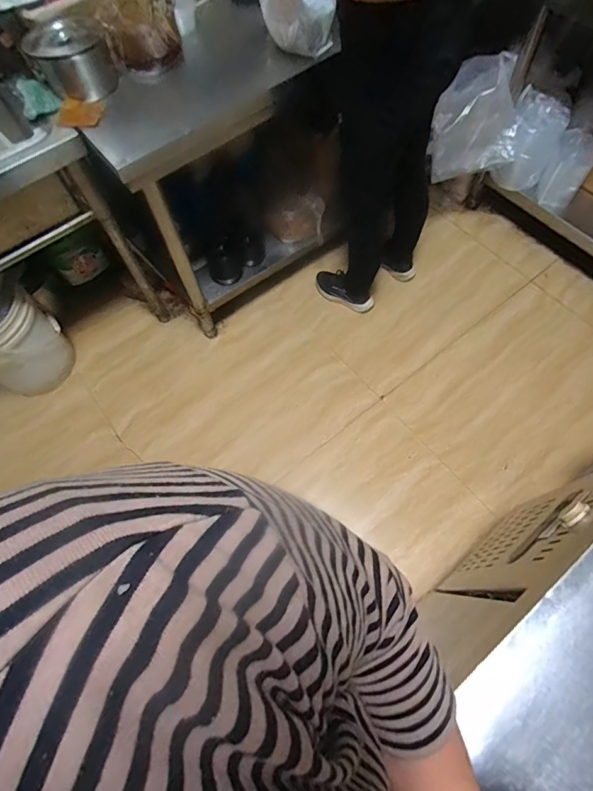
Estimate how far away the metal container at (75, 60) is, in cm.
98.5
